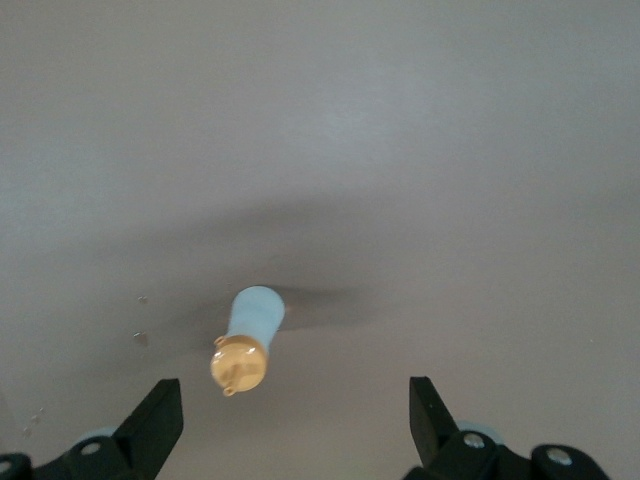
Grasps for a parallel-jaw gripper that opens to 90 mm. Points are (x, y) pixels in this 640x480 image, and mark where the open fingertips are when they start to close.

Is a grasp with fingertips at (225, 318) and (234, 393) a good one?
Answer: Yes

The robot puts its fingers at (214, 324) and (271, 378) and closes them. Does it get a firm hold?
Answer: Yes

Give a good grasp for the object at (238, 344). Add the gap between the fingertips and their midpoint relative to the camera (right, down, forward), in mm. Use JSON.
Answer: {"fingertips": [[207, 339], [278, 362]], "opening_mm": 77, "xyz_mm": [-83, 114, 403]}

